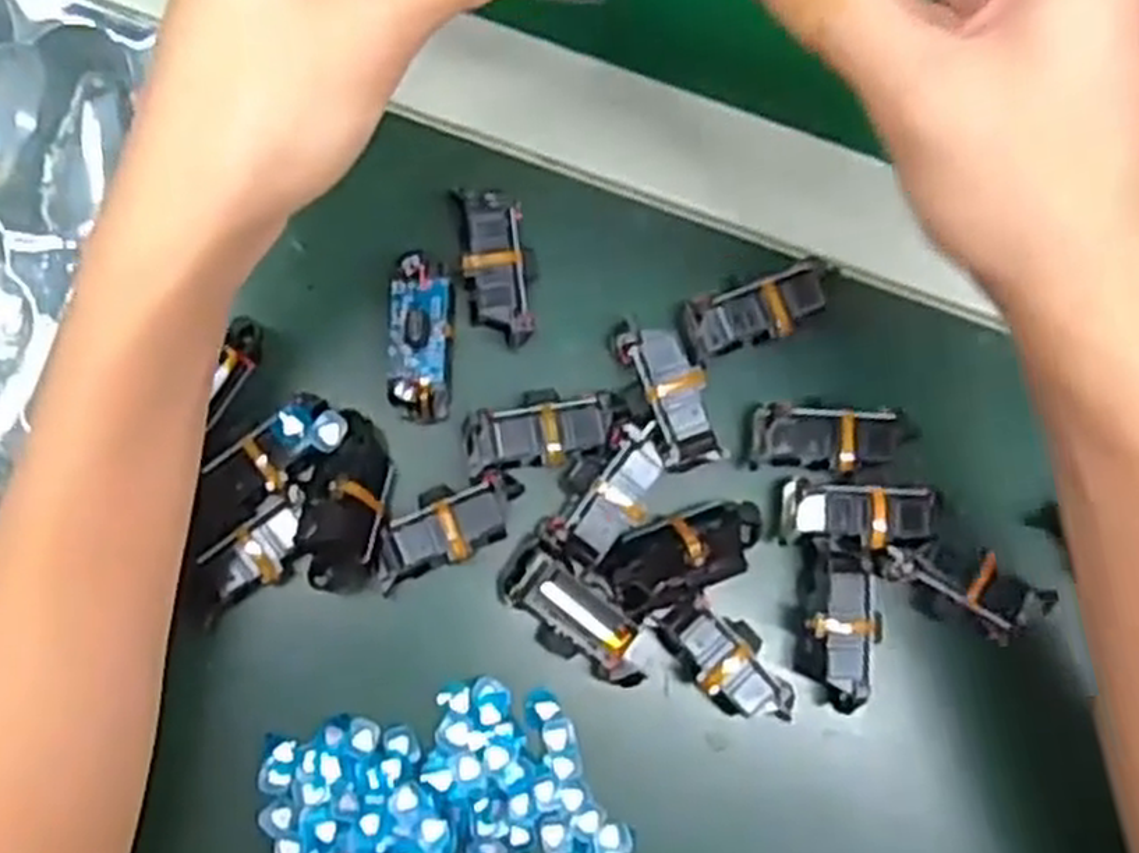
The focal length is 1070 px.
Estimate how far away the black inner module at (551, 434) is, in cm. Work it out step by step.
Endpoints: (462, 433), (619, 417)
Physical size ≈ 5.3 cm
Size in the image = √((619 - 462)² + (433 - 417)²) = 158 px
Depth = focal length × physical size / size in the image = 1070 × 5.3 / 158 = 35.9 cm
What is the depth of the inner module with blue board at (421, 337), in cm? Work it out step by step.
Endpoints: (421, 251), (418, 423)
Physical size ≈ 5.7 cm
Size in the image = √((421 - 418)² + (423 - 251)²) = 172 px
Depth = focal length × physical size / size in the image = 1070 × 5.7 / 172 = 35.5 cm
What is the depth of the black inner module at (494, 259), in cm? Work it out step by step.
Endpoints: (493, 191), (508, 347)
Physical size ≈ 5.3 cm
Size in the image = √((508 - 493)² + (347 - 191)²) = 157 px
Depth = focal length × physical size / size in the image = 1070 × 5.3 / 157 = 36.1 cm
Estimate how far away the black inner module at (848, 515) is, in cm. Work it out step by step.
Endpoints: (779, 511), (936, 522)
Physical size ≈ 5.2 cm
Size in the image = √((936 - 779)² + (522 - 511)²) = 157 px
Depth = focal length × physical size / size in the image = 1070 × 5.2 / 157 = 35.4 cm
